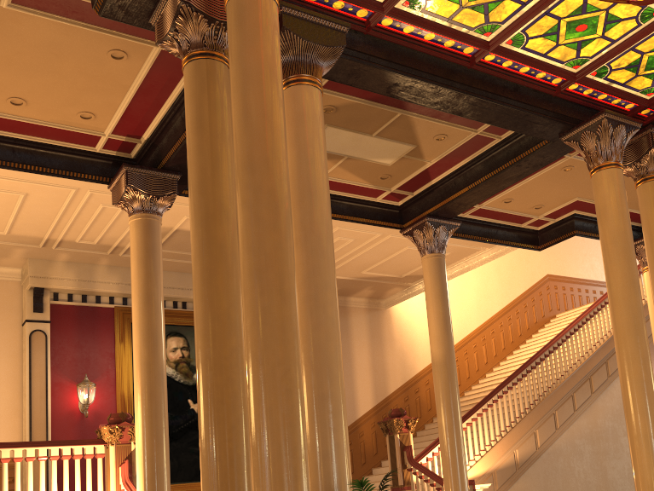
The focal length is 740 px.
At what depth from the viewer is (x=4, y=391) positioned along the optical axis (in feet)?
40.0

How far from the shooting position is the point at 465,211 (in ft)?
38.3

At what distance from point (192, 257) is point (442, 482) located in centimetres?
625

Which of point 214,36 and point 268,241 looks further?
point 214,36

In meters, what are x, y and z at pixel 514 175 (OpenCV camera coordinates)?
(2.43, -0.90, 9.75)

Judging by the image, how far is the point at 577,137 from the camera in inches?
339

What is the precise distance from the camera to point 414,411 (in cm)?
1612

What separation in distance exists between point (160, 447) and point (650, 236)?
6.07 meters

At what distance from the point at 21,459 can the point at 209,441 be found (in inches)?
176

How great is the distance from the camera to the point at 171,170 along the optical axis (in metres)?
8.96

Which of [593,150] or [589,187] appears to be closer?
[593,150]

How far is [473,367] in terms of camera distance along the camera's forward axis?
17420 mm

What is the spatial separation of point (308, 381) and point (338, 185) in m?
5.18

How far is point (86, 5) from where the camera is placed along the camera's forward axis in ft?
22.1

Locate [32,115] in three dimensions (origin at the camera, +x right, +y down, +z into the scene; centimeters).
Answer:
(-305, -130, 827)

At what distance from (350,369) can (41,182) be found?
25.6 ft

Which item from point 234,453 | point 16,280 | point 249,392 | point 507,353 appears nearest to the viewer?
point 249,392

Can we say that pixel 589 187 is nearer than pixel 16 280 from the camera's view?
Yes

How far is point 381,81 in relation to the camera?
7.49m

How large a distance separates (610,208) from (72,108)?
19.2 feet

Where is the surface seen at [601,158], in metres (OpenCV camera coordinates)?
(3.07, -0.98, 8.40)

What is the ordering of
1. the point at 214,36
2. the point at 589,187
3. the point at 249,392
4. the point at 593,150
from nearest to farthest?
the point at 249,392
the point at 214,36
the point at 593,150
the point at 589,187

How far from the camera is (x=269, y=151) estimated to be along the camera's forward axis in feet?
16.2
